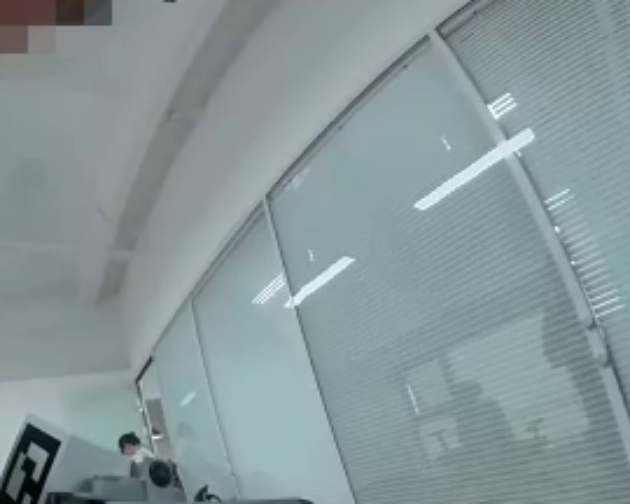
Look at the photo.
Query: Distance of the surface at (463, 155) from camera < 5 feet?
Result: yes
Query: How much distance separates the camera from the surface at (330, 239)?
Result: 5.3 feet
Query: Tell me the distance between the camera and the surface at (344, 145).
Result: 5.4 feet
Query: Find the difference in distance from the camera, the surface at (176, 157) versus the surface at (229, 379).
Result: 3.4 feet
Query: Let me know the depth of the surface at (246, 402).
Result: 6.6 feet
